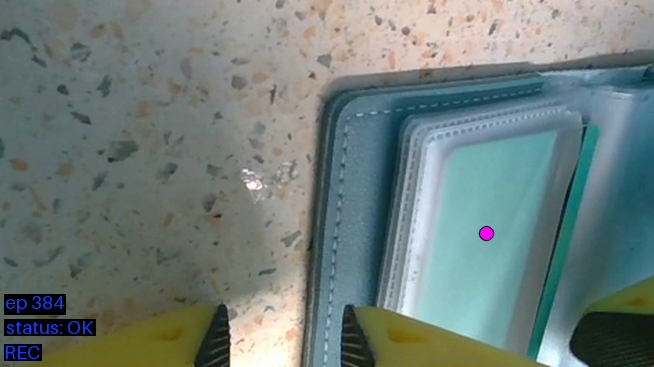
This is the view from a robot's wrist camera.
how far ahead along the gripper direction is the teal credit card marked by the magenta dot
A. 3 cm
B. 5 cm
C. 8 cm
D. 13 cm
A
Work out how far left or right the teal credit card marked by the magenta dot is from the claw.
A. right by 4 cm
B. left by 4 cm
A
